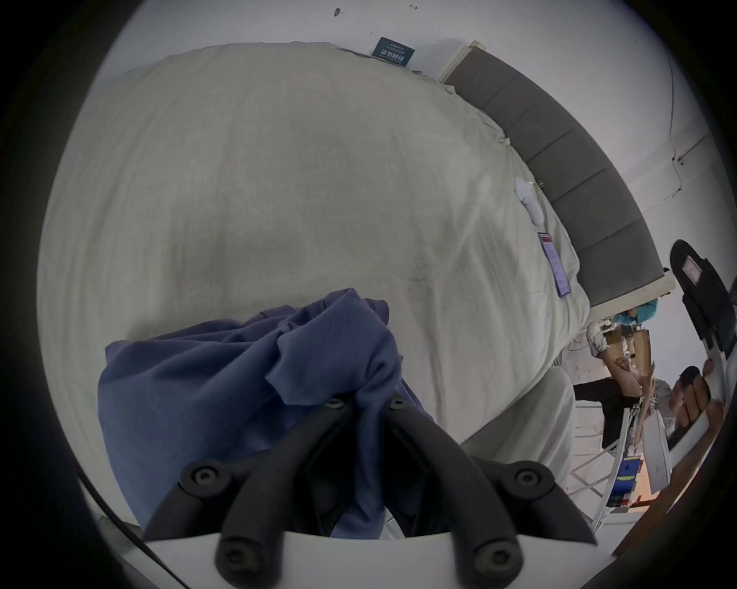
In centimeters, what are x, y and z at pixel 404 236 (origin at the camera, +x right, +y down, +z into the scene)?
(3.7, -6.3, 22.4)

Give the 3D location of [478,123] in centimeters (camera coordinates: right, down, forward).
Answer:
(34.5, -54.3, 48.8)

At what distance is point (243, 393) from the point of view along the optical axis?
94mm

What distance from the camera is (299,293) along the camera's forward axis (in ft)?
0.536

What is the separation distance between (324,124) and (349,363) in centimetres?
29.6

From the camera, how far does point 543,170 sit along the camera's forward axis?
0.450 meters

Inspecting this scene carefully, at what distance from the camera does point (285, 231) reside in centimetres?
17.2

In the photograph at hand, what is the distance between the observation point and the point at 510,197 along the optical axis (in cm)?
38.8

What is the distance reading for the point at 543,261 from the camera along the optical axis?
377 millimetres

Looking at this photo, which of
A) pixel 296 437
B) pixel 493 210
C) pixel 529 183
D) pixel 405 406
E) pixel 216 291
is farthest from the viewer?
pixel 529 183

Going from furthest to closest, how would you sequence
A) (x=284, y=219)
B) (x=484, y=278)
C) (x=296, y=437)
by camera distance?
(x=484, y=278)
(x=284, y=219)
(x=296, y=437)

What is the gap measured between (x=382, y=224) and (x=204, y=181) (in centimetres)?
18.7

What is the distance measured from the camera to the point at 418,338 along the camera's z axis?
7.70 inches

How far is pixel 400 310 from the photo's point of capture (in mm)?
196

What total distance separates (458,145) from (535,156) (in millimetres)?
373

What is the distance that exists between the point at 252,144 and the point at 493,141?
2.168ft

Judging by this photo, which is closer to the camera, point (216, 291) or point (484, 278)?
point (216, 291)

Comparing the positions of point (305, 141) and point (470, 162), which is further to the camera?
point (470, 162)

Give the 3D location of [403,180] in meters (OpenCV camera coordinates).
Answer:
(0.043, -0.147, 0.252)

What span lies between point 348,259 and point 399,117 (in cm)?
32.5

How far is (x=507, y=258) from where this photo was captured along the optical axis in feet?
1.010

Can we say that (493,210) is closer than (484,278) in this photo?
No

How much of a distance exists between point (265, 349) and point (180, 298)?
0.090 meters
